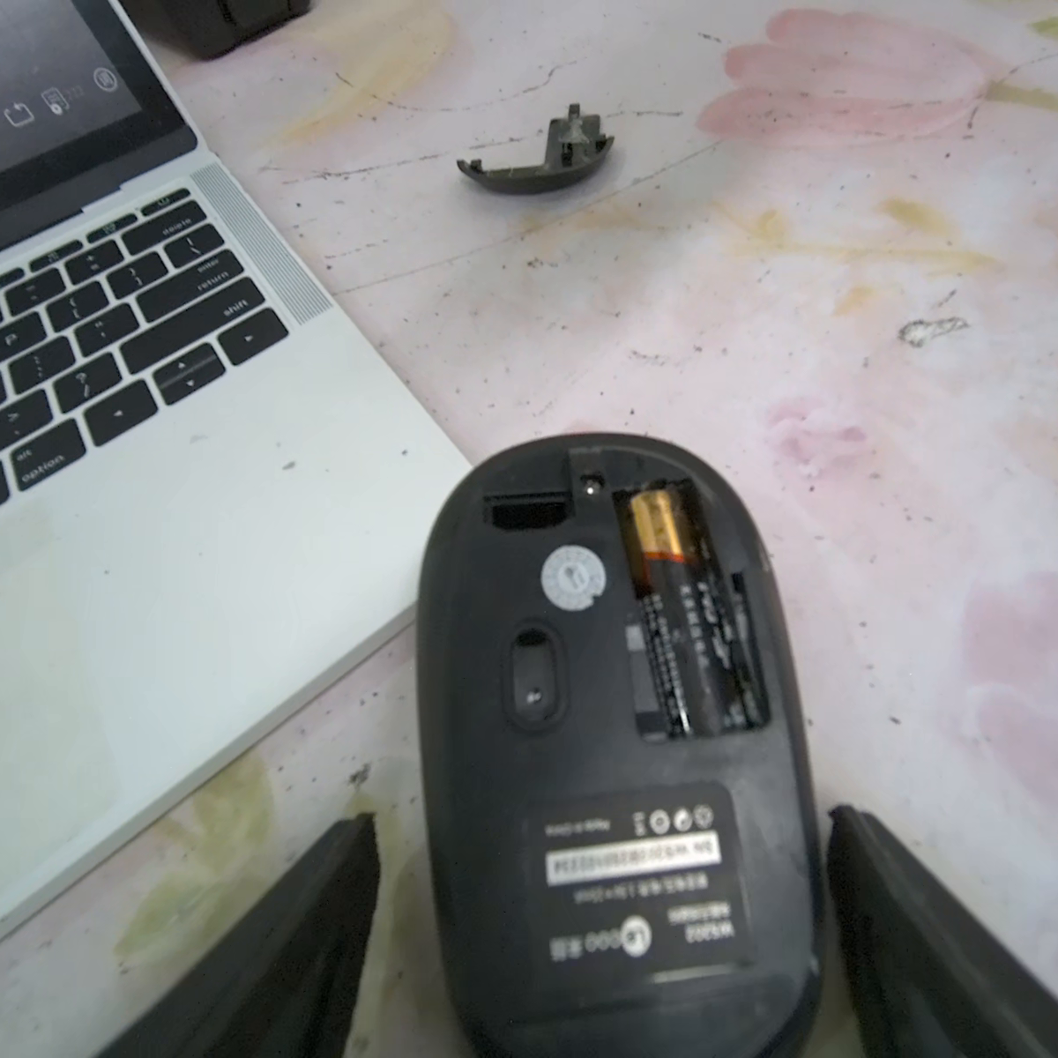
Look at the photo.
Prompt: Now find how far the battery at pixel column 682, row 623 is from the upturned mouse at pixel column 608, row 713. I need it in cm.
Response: 1.8

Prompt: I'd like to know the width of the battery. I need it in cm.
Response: 1.3

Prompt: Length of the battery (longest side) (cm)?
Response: 3.9

